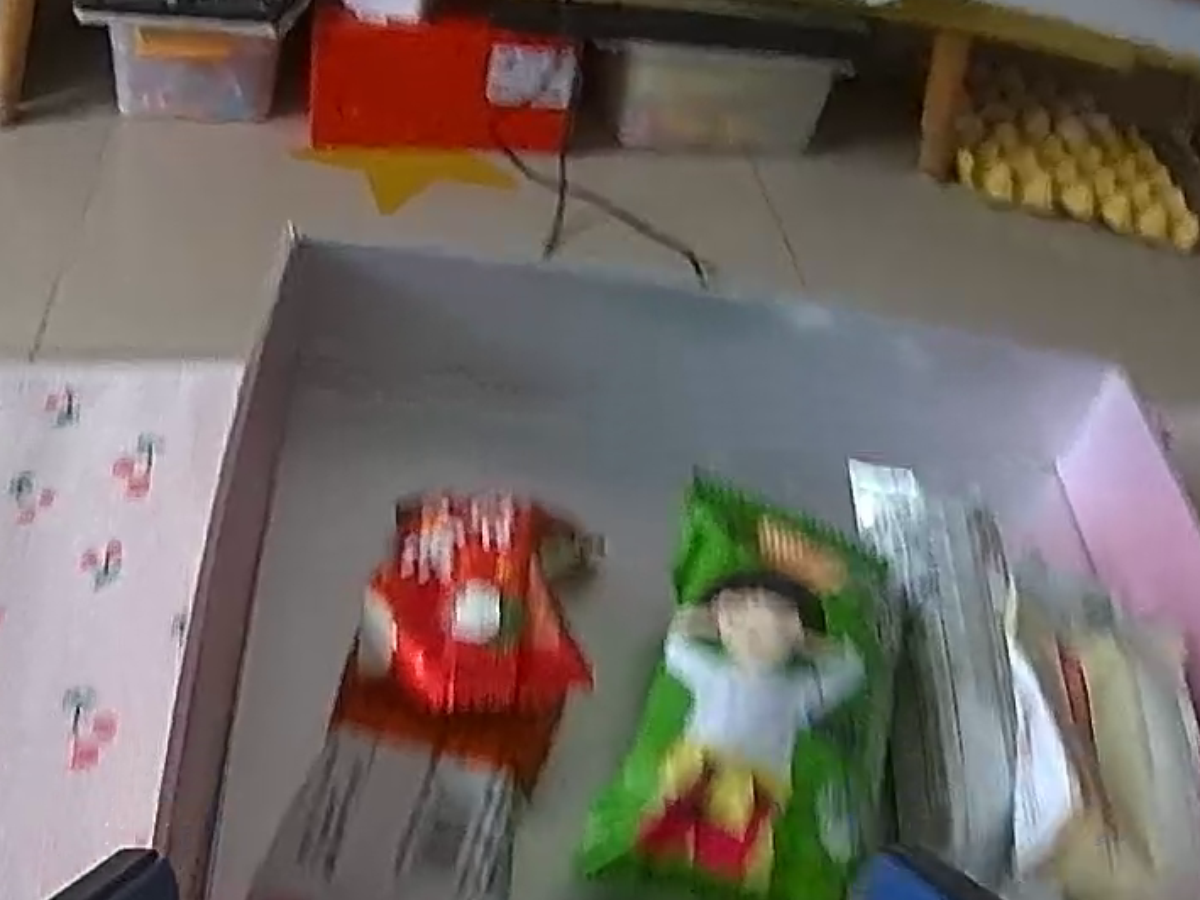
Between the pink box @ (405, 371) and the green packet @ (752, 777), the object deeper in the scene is the pink box.
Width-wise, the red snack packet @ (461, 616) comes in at 0.040 meters.
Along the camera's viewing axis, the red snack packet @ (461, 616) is 0.262 meters out.
